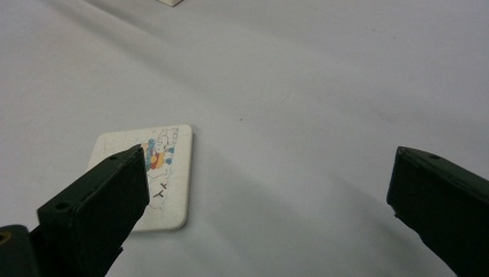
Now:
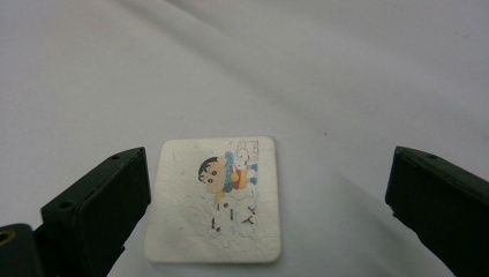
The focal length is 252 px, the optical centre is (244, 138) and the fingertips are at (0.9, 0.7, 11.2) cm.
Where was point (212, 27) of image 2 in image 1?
[156, 37]
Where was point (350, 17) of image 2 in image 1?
[275, 20]
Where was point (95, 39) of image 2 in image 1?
[54, 54]
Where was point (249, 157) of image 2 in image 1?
[168, 142]
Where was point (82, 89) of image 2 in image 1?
[37, 97]
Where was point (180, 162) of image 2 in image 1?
[110, 150]
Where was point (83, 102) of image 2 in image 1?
[37, 108]
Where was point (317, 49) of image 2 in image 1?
[243, 48]
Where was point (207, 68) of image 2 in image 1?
[146, 72]
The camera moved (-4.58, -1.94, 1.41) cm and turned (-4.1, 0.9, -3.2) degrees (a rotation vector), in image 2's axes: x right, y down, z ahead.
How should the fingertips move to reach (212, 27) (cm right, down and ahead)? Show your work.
Match in image 1: (156, 37)
Lens distortion: small
With the camera's turn undone = (156, 37) rotated by (4.1, -0.9, 3.2) degrees = (155, 10)
Disparity in x = 155 − 212 = -57 px
Pixels from centre = 155 − 244 = -89 px
Depth = (focal length × move right − pixels from centre × move ahead) / disparity = (252 × (-4.58) − (-89) × 1.41) / (-57) = (-1154.16 − (-125.49)) / (-57) = -1028.67 / (-57) = 18.0 cm
Right of the camera = (x − centre x) × depth / focal length = (212 − 244) × 18.0 / 252 = -2.3 cm
Down from the camera = (y − centre y) × depth / focal length = (27 − 138) × 18.0 / 252 = -7.9 cm
From the fingertips = (right, down, depth) − fingertips = (-2.3, -7.9, 18.0) − (0.9, 0.7, 11.2) = (-3.2, -8.6, 6.8) cm
Would the fingertips close on that exact spot? no
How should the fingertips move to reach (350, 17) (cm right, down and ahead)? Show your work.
Match in image 1: (275, 20)
Lens distortion: small
With the camera's turn undone = (275, 20) rotated by (4.1, -0.9, 3.2) degrees = (279, -1)
Disparity in x = 279 − 350 = -71 px
Pixels from centre = 279 − 244 = 35 px
Depth = (focal length × move right − pixels from centre × move ahead) / disparity = (252 × (-4.58) − 35 × 1.41) / (-71) = (-1154.16 − 49.35) / (-71) = -1203.51 / (-71) = 17.0 cm
Right of the camera = (x − centre x) × depth / focal length = (350 − 244) × 17.0 / 252 = 7.2 cm
Down from the camera = (y − centre y) × depth / focal length = (17 − 138) × 17.0 / 252 = -8.2 cm
From the fingertips = (right, down, depth) − fingertips = (7.2, -8.2, 17.0) − (0.9, 0.7, 11.2) = (6.3, -8.9, 5.8) cm
Would the fingertips close on that exact spot? no
